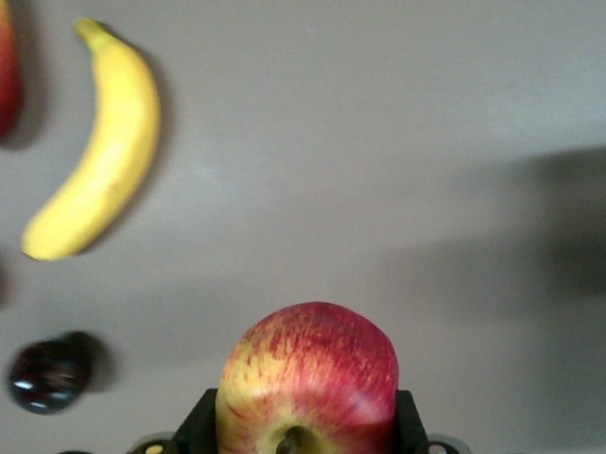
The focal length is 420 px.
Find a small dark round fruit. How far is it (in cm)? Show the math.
Pixel: (48, 374)
Endpoints: (44, 341), (65, 408)
Apparent size = sqrt((65 - 44)^2 + (408 - 341)^2) = 70 px
Real size ≈ 5.7 cm
Depth = focal length * real size / apparent size = 420 * 5.7 / 70 = 34.2 cm
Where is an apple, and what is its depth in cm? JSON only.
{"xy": [307, 406], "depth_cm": 12.8}
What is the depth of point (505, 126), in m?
0.320
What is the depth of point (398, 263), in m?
0.345
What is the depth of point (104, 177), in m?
0.303
